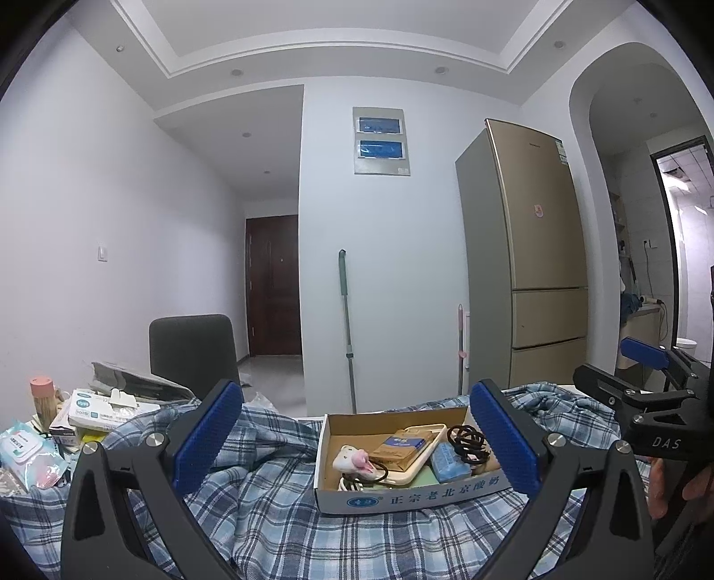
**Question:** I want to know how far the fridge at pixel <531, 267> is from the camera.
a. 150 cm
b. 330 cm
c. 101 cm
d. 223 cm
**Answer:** c.

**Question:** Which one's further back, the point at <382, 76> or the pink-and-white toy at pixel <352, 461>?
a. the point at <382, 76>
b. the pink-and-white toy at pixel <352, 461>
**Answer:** a.

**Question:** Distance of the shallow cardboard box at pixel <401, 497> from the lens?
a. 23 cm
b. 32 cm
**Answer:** a.

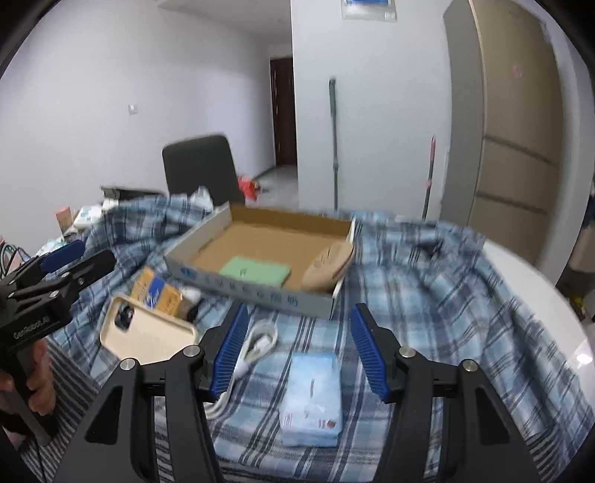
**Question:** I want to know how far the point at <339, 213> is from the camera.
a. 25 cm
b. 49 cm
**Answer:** b.

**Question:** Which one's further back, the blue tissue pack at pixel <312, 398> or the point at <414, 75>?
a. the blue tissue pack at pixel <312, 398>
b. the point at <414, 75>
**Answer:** b.

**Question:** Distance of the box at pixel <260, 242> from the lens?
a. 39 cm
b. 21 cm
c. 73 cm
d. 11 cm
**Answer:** a.

